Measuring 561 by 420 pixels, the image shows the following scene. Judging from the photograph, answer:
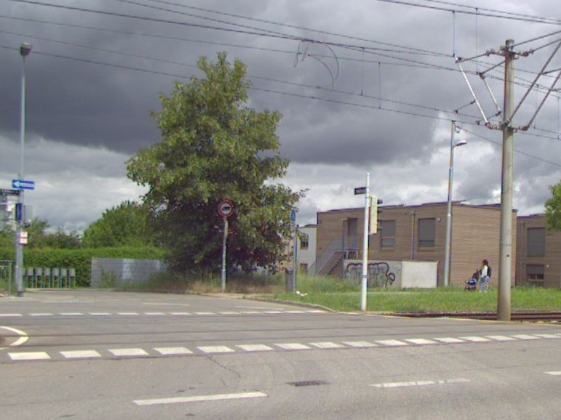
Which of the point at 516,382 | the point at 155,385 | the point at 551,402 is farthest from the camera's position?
the point at 516,382

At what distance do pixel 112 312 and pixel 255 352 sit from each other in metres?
6.29

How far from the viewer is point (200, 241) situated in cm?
2973

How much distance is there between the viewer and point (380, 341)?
1214cm

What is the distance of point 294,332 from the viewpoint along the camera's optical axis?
499 inches

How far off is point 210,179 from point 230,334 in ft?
54.4

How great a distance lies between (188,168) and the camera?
29.1m

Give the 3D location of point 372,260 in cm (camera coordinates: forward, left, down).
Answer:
(4556, -591, 312)

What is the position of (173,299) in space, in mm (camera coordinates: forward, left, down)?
(20907, 3115, 2516)

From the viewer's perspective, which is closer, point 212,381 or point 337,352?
point 212,381

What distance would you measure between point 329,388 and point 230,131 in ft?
69.5

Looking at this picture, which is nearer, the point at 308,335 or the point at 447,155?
the point at 308,335

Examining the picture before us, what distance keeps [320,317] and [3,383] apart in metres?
8.95

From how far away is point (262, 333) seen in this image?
40.3 ft

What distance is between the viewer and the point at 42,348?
391 inches

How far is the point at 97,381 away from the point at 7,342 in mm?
2736

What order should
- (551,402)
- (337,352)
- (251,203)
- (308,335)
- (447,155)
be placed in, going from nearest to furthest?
(551,402), (337,352), (308,335), (251,203), (447,155)

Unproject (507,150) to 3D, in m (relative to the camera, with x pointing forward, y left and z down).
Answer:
(19.57, -6.24, -1.58)

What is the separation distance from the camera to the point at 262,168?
32710mm

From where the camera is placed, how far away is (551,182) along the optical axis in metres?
33.9

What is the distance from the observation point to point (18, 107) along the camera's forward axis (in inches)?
986

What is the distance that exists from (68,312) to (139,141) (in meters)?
17.2
